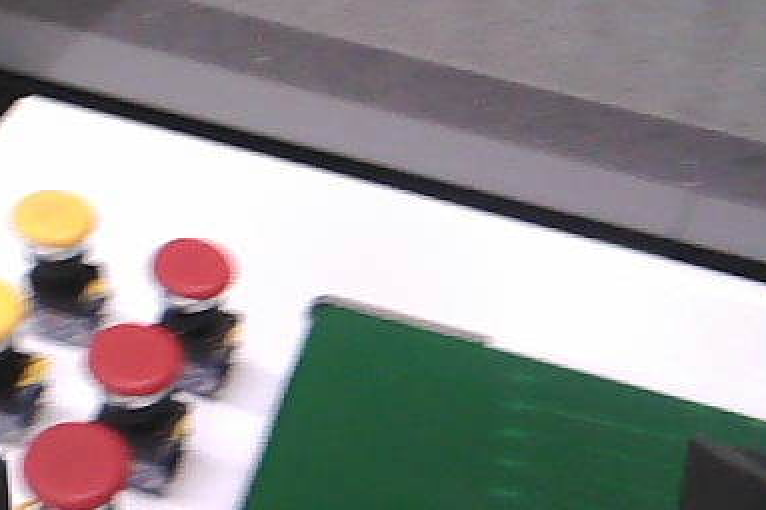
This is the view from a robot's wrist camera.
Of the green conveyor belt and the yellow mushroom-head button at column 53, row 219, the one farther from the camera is the yellow mushroom-head button.
